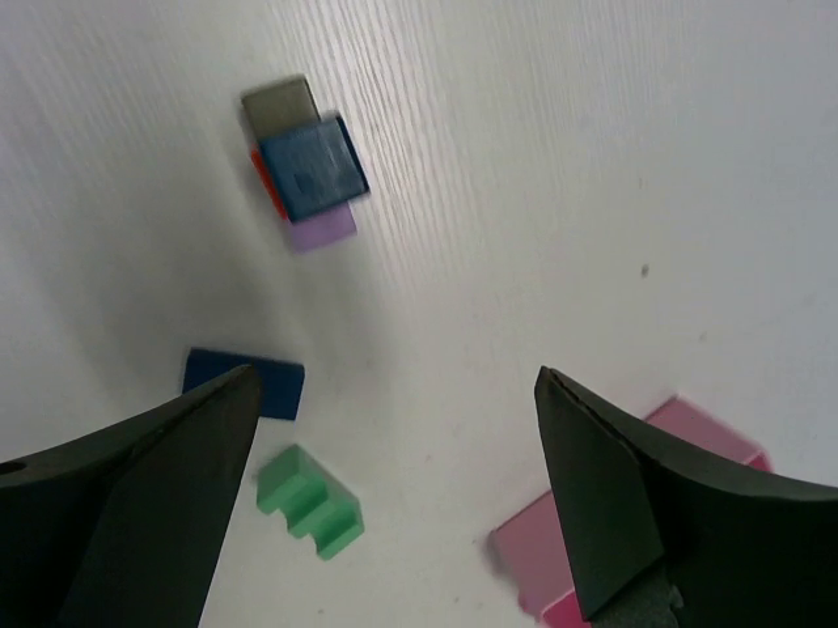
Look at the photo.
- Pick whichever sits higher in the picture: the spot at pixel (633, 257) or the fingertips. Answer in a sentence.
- The spot at pixel (633, 257) is higher in the picture.
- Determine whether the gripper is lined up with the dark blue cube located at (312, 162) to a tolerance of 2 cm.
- nope
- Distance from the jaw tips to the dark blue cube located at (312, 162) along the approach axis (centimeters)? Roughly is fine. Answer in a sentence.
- I'd say 7 cm.
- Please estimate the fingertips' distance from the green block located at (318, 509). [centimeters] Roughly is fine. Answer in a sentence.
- The green block located at (318, 509) is 17 cm away.
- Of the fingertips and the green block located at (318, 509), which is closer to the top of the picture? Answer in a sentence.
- The fingertips are closer to the top edge than the green block located at (318, 509).
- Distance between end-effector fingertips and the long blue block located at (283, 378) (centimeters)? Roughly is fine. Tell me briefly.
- About 14 cm.
